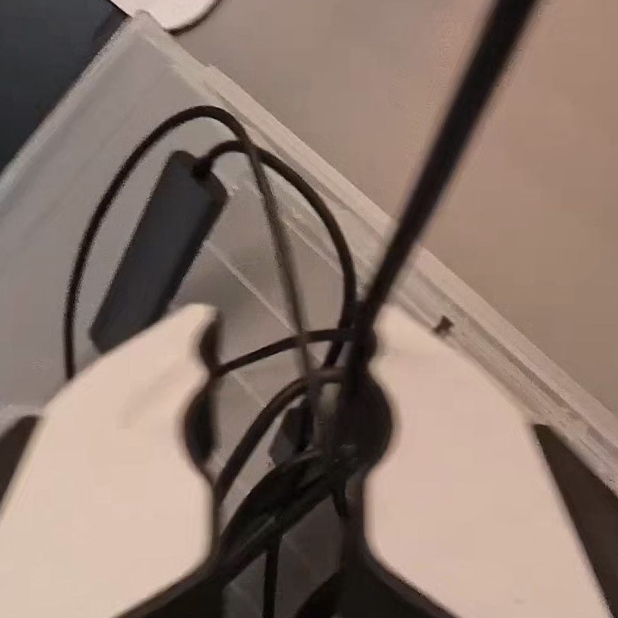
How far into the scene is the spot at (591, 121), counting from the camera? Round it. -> 0.27 m.
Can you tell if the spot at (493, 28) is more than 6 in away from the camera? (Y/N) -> N.
